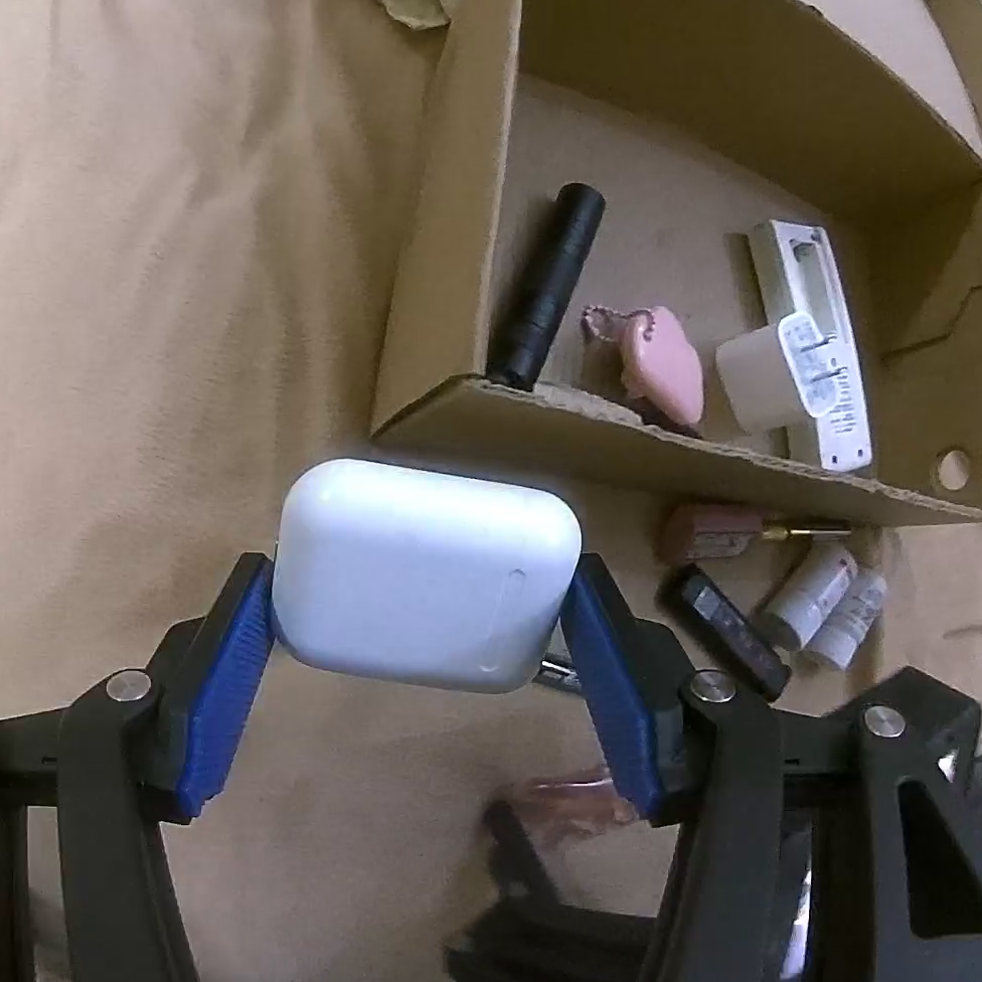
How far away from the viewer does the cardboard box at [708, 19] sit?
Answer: roughly 19.2 cm
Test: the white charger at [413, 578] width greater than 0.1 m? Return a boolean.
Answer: false
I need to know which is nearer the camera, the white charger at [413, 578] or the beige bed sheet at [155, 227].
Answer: the white charger
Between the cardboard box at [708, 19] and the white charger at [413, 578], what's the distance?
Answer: roughly 23.3 cm
